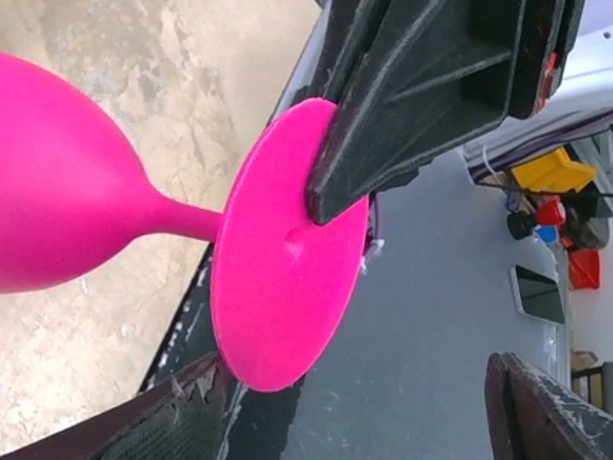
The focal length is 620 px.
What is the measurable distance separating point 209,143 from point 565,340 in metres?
0.65

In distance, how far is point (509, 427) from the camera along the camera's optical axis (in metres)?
0.12

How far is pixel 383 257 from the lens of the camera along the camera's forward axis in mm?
605

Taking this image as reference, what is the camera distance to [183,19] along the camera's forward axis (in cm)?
52.8

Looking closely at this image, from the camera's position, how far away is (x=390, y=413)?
0.53 metres

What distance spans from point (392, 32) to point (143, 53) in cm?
36.5

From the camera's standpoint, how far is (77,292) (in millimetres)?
382

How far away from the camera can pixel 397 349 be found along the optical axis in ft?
1.87

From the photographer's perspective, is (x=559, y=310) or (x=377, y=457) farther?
(x=559, y=310)

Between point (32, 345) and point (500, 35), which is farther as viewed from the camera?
point (32, 345)

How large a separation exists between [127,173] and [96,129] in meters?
0.01

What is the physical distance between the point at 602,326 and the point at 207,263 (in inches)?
110.88

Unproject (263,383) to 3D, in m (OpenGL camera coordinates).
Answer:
(-0.010, -0.038, -0.152)

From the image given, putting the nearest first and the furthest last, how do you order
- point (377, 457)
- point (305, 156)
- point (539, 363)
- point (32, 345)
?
point (305, 156) < point (32, 345) < point (377, 457) < point (539, 363)

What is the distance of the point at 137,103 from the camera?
0.46 metres

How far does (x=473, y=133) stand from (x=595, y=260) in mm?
3245

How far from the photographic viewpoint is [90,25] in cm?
45.7

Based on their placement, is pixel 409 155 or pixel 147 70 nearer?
pixel 409 155

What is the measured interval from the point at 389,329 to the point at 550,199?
0.43 metres

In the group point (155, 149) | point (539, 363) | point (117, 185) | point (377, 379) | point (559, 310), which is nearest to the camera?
point (117, 185)

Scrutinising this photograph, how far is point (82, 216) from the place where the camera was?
0.17m

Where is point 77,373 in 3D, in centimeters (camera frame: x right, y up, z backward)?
(-12.7, -8.2, -36.5)

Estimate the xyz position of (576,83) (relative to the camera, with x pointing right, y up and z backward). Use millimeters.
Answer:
(205, 112, -446)
